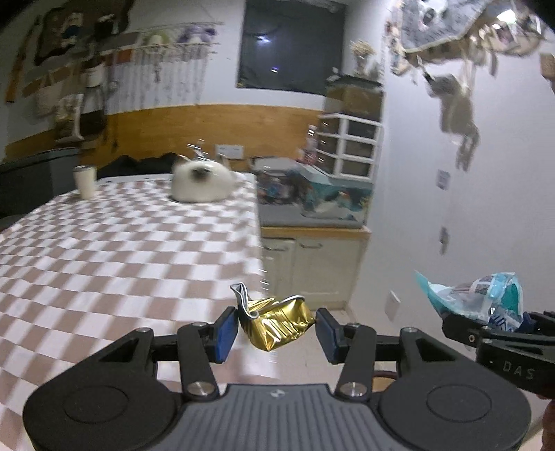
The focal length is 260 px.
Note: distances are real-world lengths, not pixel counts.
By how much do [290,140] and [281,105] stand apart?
0.787 ft

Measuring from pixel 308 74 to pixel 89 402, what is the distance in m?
1.84

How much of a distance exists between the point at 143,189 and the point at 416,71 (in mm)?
1078

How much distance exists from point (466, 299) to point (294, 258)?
1.11 metres

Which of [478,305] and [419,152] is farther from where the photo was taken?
[419,152]

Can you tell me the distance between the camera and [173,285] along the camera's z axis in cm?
31.9

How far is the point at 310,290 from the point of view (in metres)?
1.36

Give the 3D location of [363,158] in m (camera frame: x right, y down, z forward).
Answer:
(0.394, -0.434, 1.092)

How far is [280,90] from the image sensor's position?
1.42 meters

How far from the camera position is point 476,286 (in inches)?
5.65

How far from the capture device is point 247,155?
61.09 inches

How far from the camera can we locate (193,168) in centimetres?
61.0

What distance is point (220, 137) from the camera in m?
1.48

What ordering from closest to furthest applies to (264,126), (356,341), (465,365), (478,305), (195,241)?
(465,365), (356,341), (478,305), (195,241), (264,126)

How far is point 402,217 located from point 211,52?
146.8 cm

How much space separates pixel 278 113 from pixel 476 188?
1.28 metres

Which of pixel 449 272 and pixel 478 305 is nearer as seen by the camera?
pixel 478 305

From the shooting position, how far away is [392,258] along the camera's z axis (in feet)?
3.31

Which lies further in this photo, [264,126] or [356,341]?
[264,126]

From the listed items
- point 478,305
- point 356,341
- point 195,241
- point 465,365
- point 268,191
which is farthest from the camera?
point 268,191

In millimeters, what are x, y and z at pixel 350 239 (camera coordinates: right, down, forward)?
(356, -64, 1234)

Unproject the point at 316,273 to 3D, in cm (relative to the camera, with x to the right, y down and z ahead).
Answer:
(20.2, 10.7, 131.6)

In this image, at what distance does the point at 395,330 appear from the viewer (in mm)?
952
